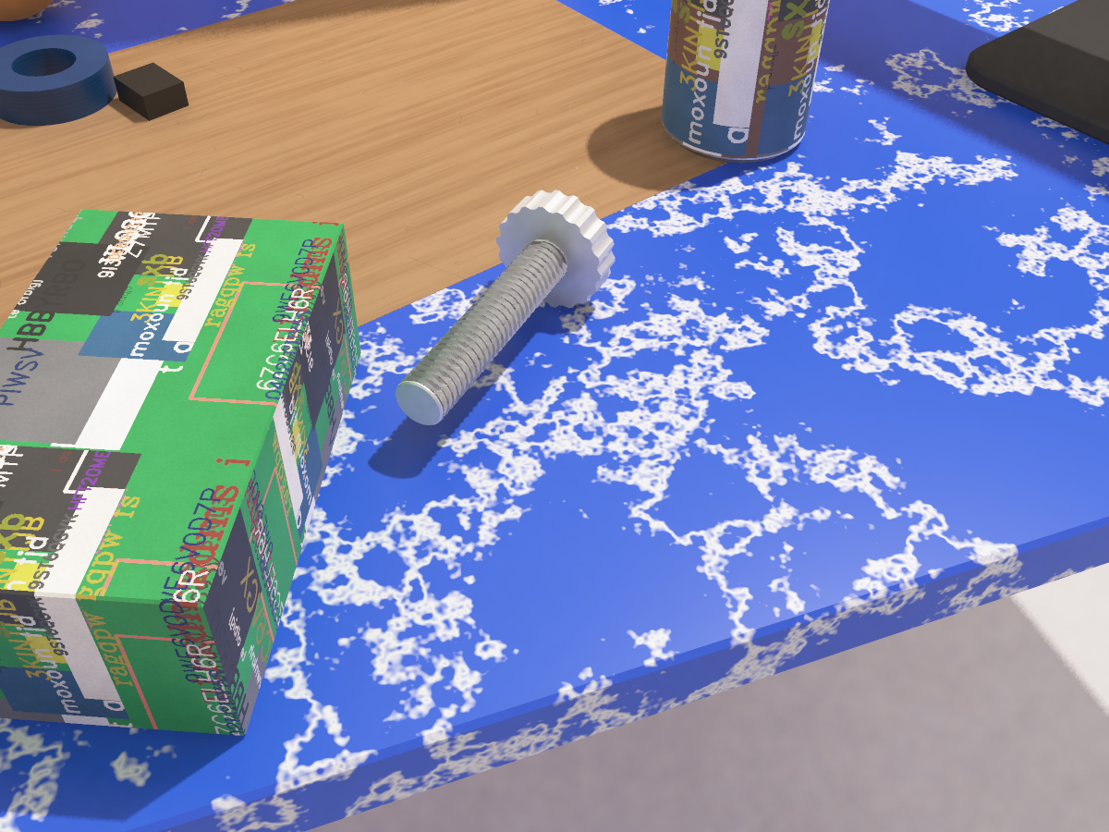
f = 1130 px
From the surface at <934, 605> to the box near <164, 461> it is 25.6 cm.
From where the picture was taken, the block near <151, 91> is about 57.8 cm away.
The distance from the camera to the box near <164, 461> is 32.0 cm.
The depth of the surface at <338, 51> is 64.3 cm.
